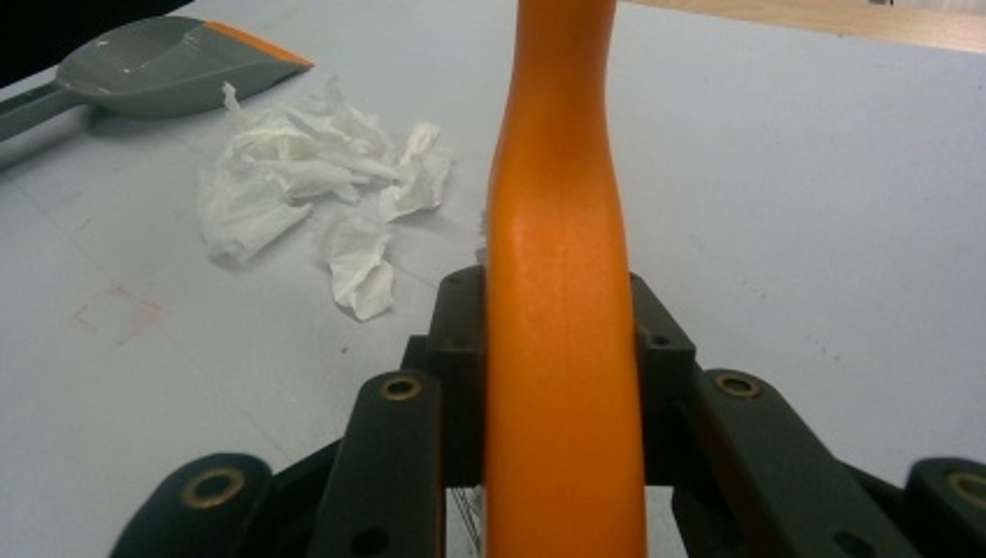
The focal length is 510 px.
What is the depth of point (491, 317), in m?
0.081
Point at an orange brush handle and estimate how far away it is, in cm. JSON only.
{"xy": [563, 468], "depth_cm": 6.9}
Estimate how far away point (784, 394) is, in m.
0.179
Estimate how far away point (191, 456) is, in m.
0.196
